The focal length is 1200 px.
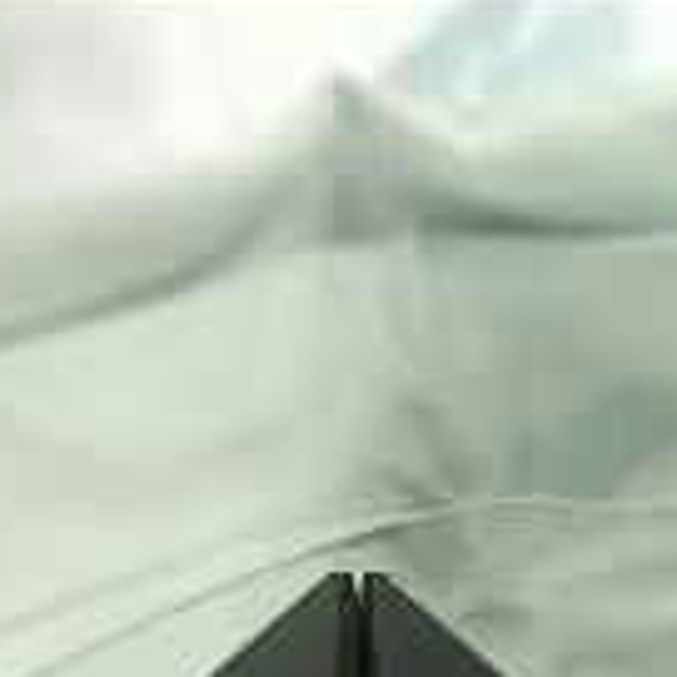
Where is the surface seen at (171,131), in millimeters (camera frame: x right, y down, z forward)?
(-35, -44, 258)

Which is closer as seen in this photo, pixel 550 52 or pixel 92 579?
pixel 92 579

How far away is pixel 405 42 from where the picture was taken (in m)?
0.312

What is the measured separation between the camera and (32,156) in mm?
234

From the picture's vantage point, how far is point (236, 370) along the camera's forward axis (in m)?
0.284

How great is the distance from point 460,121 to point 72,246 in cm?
12.9

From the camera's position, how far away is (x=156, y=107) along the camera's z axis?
25.4 cm

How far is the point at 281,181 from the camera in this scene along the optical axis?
28.6 centimetres

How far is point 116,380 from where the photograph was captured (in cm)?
25.8

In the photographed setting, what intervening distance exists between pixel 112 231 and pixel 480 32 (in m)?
0.135

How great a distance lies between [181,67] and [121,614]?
0.392 feet

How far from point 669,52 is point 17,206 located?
0.255 meters

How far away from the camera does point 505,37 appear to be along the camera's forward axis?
344 mm

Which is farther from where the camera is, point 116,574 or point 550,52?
point 550,52

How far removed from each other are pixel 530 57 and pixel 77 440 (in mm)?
182

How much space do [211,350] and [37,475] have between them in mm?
52

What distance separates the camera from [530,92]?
1.162 ft

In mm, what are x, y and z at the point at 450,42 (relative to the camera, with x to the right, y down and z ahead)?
(30, -79, 326)

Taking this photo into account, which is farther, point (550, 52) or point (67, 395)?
point (550, 52)

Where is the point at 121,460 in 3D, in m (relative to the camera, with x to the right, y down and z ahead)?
(-0.047, 0.027, 0.260)

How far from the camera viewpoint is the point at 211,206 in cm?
27.0
